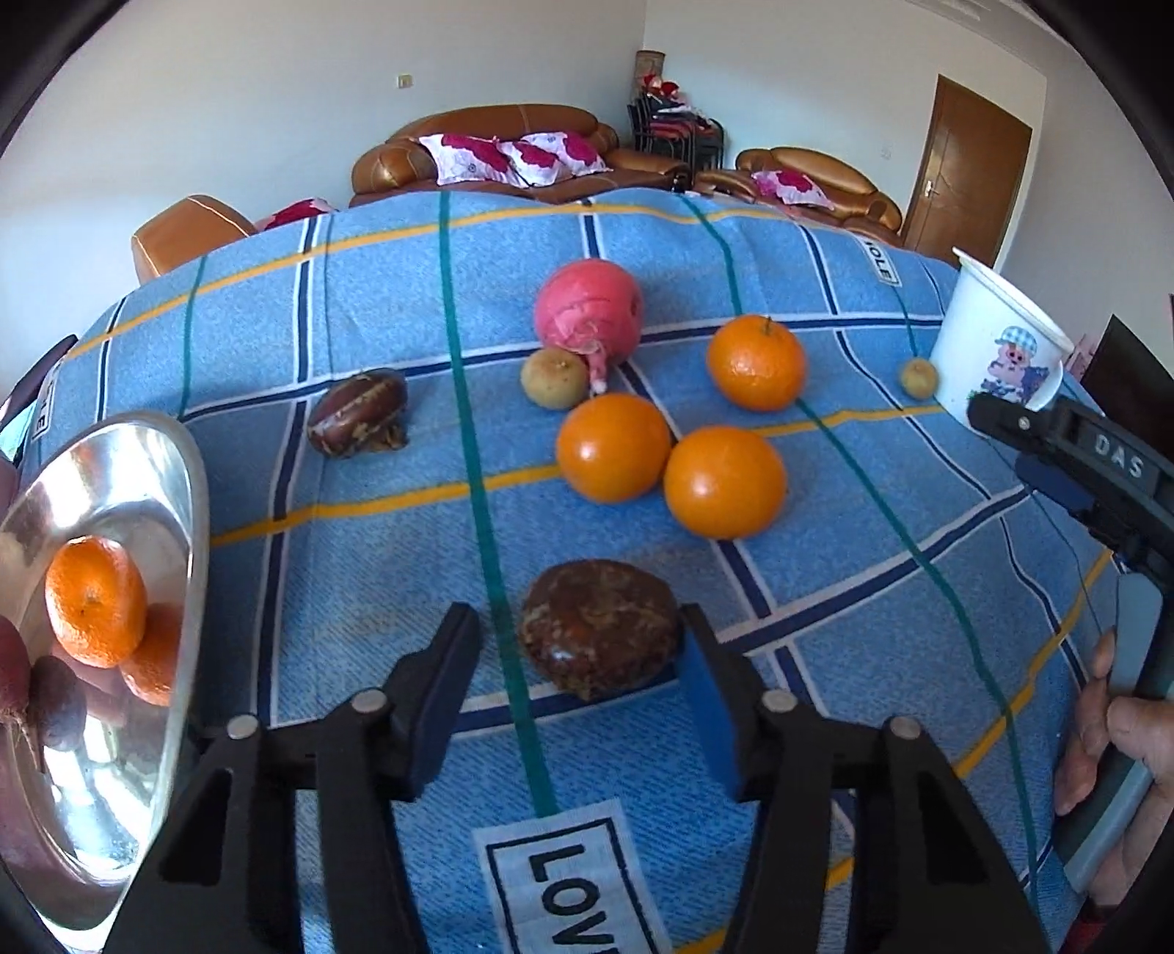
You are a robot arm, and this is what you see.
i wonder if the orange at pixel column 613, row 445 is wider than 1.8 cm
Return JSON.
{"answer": true}

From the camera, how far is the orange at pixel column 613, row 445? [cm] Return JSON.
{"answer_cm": 14}

